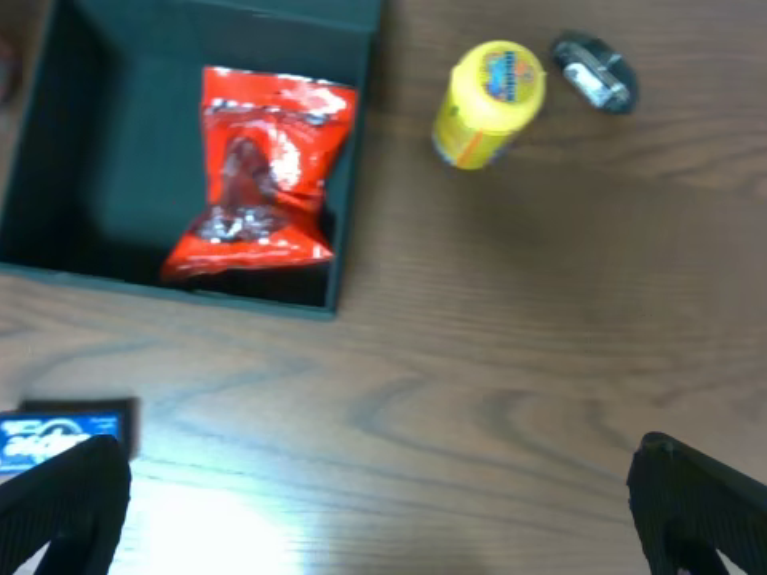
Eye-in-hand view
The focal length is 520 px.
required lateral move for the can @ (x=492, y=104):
Right
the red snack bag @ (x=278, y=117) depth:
351 millimeters
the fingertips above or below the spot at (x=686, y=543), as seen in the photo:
Above
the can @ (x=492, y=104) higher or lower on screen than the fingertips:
Higher
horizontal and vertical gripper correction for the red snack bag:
68 millimeters left, then 29 millimeters up
